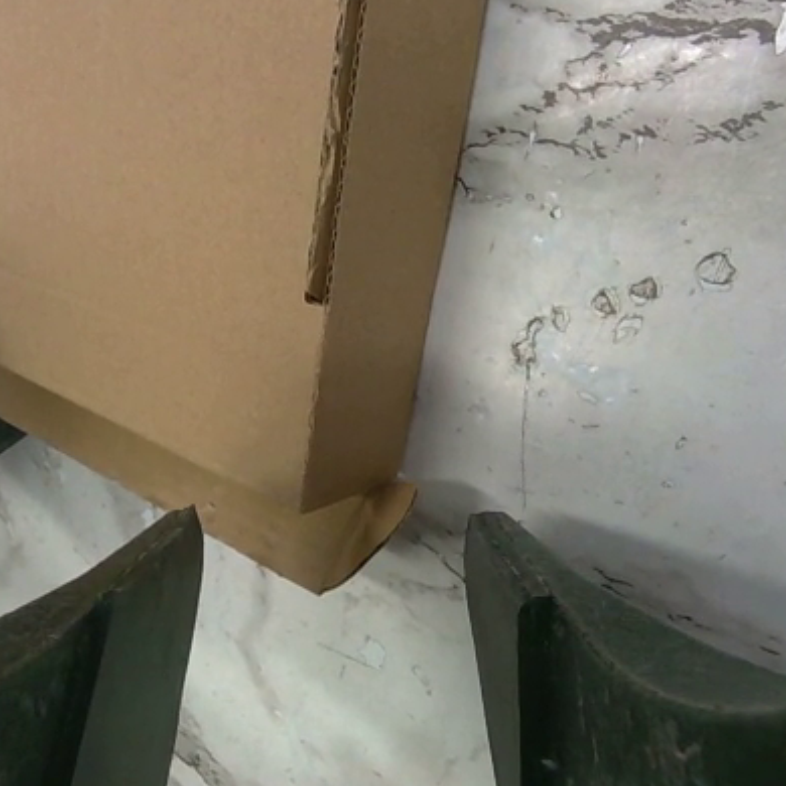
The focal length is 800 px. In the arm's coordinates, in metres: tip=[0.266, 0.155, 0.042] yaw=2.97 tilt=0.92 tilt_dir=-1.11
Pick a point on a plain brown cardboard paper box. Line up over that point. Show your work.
Plain brown cardboard paper box: pixel (184, 146)
Spot straight below the gripper: (392, 501)
Error right in the picture ≈ -0.029 m
Error up in the picture ≈ 0.070 m
Picture right, in the arm's axes = (cos(yaw), sin(yaw)) = (cos(2.97), sin(2.97)) = (-0.985, 0.171)
Picture up, in the arm's axes = (-sin(yaw), cos(yaw)) = (-0.171, -0.985)
Move = error right * picture right + error up * picture up = -0.029 * (-0.985, 0.171) + 0.070 * (-0.171, -0.985) = (0.017, -0.074) m
Goal = tip + move = (0.266, 0.155) + (0.017, -0.074) = (0.283, 0.081) m
Length of the move = sqrt(0.017^2 + (-0.074)^2) = 0.076 m
Lined up before moving (within 0.02 m)? 0.076 >= 0.02, so no
